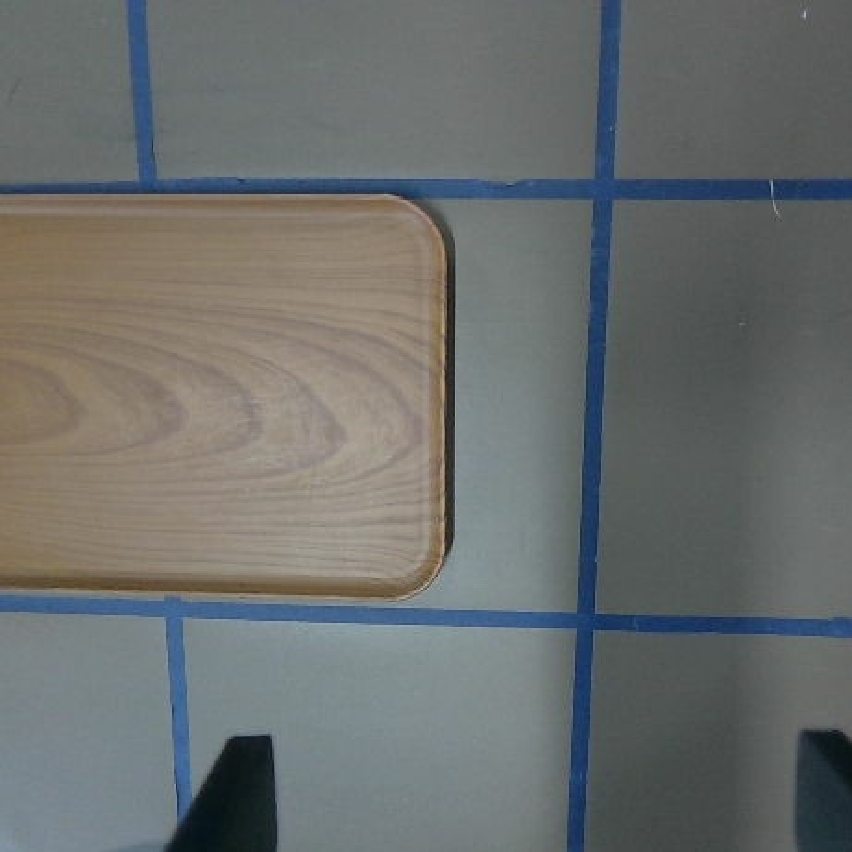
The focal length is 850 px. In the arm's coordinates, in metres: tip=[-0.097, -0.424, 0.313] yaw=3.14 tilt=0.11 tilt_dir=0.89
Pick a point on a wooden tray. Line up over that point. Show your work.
Wooden tray: at (165, 392)
Going straight down, the gripper lands at: (524, 442)
Gap right in the image ~ -0.200 m
Gap up in the image ~ 0.029 m
Image right, in the arm's axes = (cos(yaw), sin(yaw)) = (cos(3.14), sin(3.14)) = (-1.000, 0.002)
Image up, in the arm's axes = (-sin(yaw), cos(yaw)) = (-0.002, -1.000)
Move = gap right * image right + gap up * image up = -0.200 * (-1.000, 0.002) + 0.029 * (-0.002, -1.000) = (0.200, -0.029) m
New position = tip + move = (-0.097, -0.424) + (0.200, -0.029) = (0.103, -0.453) m
Distance to move = sqrt(0.200**2 + (-0.029)**2) = 0.202 m
Lined up before moving (within 0.02 m)? 0.202 >= 0.02, so no
